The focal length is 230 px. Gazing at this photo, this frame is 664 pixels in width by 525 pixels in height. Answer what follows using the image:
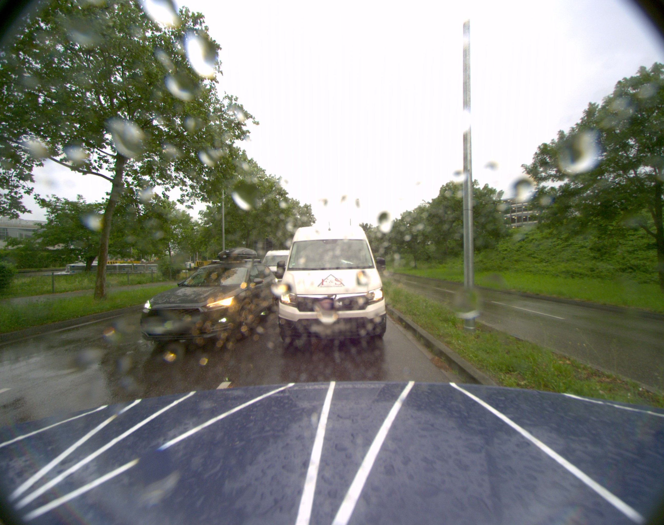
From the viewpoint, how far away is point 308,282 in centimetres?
431

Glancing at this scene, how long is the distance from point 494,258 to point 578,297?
20.7 metres

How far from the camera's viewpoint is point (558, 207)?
1177 cm

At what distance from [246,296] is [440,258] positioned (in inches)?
1794

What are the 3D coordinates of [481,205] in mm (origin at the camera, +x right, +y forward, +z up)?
(13704, 21548, 5480)

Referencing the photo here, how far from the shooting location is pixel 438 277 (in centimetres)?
2231

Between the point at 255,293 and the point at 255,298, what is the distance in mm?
168

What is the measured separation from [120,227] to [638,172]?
26.2 metres

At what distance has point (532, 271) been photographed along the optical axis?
1878 centimetres

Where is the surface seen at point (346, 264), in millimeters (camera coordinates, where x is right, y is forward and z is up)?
(325, 5804, 8)

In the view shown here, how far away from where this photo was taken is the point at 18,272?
43.5ft

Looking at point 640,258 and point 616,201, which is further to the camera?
point 640,258

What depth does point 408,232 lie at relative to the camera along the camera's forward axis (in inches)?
1440

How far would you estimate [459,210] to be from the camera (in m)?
25.1

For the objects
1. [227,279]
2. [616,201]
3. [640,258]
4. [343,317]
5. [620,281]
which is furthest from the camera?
[640,258]

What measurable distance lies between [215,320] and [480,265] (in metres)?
30.3

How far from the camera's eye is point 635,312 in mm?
7641

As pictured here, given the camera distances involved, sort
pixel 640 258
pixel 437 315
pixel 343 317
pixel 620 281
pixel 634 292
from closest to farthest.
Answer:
pixel 343 317, pixel 437 315, pixel 634 292, pixel 620 281, pixel 640 258

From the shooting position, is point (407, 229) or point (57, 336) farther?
point (407, 229)

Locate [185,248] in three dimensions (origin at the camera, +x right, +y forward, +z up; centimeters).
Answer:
(-2864, 4527, 322)

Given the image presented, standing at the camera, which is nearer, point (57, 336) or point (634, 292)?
point (57, 336)

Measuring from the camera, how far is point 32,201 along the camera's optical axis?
8984 mm

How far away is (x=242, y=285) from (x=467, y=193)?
16.3 ft
